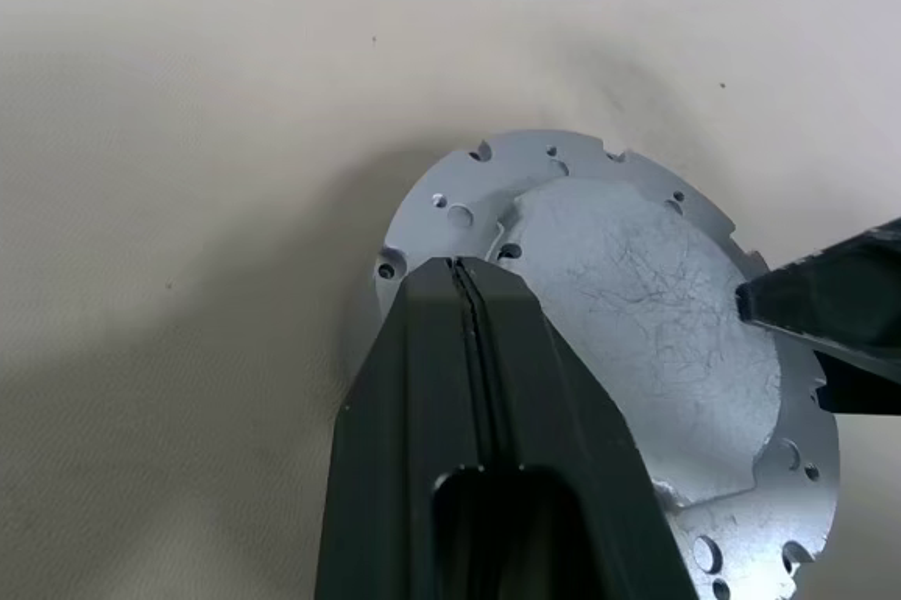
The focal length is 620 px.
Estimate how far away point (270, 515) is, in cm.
10.4
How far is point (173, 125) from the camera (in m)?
0.13
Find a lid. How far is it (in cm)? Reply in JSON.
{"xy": [635, 304], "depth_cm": 11.1}
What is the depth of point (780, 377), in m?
0.11
